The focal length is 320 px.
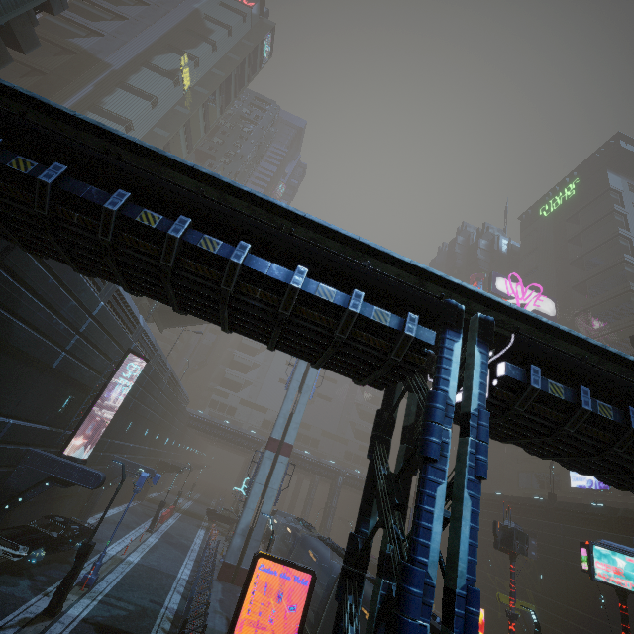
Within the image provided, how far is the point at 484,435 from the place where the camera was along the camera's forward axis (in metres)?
6.34

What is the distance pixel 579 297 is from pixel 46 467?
7259 cm

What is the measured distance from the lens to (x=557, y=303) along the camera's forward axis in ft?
197

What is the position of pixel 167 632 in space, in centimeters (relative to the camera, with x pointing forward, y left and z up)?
(1434, 674, -1427)

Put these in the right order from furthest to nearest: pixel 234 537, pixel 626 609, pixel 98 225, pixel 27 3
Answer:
pixel 234 537 → pixel 27 3 → pixel 626 609 → pixel 98 225

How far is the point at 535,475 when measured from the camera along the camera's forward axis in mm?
50656

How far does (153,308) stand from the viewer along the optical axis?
2908 cm

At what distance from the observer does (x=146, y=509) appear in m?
35.9

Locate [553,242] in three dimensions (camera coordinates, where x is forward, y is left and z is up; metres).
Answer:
(67.69, -50.45, 15.97)

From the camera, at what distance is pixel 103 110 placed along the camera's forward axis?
40656mm

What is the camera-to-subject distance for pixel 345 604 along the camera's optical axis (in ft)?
21.7

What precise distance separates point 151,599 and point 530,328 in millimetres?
22030

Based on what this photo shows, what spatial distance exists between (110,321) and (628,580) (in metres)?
27.6

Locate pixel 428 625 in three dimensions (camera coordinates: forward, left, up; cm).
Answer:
(485, -170, -472)

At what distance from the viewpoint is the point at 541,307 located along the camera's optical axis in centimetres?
5875

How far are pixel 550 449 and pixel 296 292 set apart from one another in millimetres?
8044

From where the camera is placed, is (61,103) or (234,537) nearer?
(234,537)

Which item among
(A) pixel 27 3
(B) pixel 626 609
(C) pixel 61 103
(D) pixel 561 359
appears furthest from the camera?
(C) pixel 61 103

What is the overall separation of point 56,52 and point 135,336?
48788 millimetres

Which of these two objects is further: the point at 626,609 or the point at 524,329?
the point at 626,609

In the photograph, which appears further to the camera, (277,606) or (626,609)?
(277,606)

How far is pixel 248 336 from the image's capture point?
28.0ft

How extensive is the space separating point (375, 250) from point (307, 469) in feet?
171
